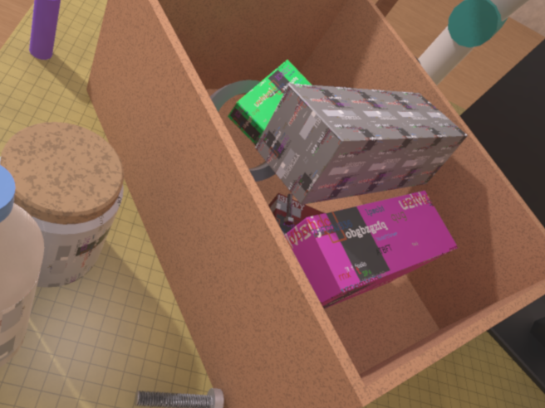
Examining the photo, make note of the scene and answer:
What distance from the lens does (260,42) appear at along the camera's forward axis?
58.7 cm

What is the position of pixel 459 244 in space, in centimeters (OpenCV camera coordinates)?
(20.4, 4.4, 53.5)

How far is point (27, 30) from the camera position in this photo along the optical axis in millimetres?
534

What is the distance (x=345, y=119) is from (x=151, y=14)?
0.175m

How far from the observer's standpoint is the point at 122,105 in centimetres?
45.8

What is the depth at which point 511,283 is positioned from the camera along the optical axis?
1.633 ft

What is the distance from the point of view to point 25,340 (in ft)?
1.191

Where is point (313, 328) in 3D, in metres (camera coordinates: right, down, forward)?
(0.025, 0.076, 0.294)

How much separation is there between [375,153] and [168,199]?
17.8 centimetres

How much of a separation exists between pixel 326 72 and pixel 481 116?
19.9 centimetres

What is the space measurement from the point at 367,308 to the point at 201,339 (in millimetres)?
209

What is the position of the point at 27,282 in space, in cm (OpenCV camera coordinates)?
(-13.3, 4.3, 25.7)

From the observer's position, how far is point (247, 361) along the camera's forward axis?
36.0 cm

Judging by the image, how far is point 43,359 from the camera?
362 mm

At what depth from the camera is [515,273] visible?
49.3cm

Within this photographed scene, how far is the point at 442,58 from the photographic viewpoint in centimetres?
74.6

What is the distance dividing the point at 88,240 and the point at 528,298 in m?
0.350

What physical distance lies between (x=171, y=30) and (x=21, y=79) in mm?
217
